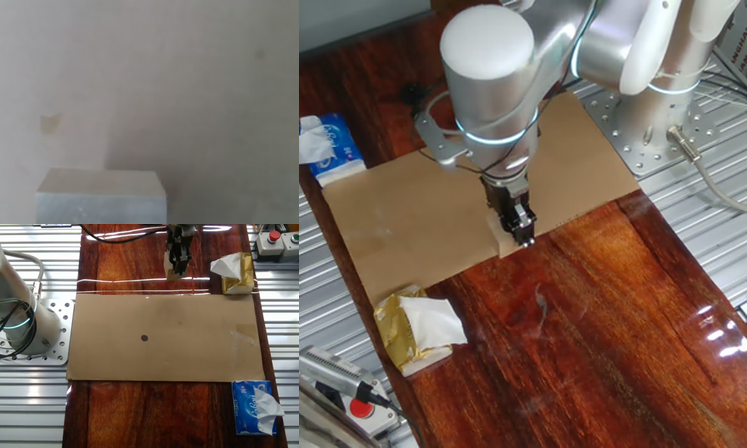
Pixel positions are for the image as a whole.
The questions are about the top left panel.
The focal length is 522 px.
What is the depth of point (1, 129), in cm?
32.0
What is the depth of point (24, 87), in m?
0.32
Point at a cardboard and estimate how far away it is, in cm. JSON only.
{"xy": [199, 35], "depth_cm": 31.1}
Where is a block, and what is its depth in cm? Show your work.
Location: (100, 216)
Opposite edges: (35, 216), (166, 216)
Apparent size = 166 - 35 = 131 px
Physical size: about 4.6 cm
Depth = focal length * physical size / apparent size = 522 * 4.6 / 131 = 18.3 cm
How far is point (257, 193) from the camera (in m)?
0.32
